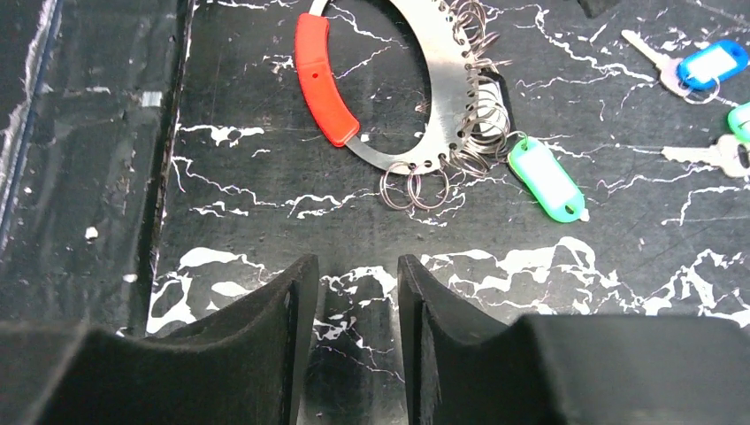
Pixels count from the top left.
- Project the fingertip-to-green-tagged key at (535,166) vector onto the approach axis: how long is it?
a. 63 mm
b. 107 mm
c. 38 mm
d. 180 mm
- a.
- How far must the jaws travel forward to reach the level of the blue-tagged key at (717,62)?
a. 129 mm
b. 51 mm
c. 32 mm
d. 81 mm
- a.
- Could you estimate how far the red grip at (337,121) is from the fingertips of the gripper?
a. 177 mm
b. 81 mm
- b.
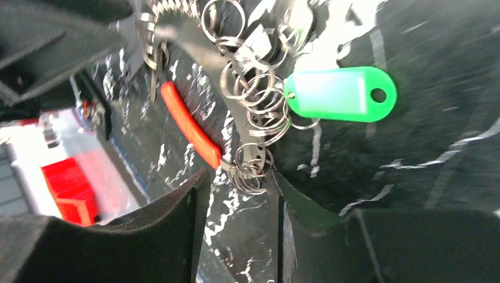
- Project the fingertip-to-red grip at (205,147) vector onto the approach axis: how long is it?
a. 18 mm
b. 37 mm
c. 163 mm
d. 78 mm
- b.
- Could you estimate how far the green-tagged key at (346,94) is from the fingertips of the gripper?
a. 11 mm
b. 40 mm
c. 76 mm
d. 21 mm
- c.
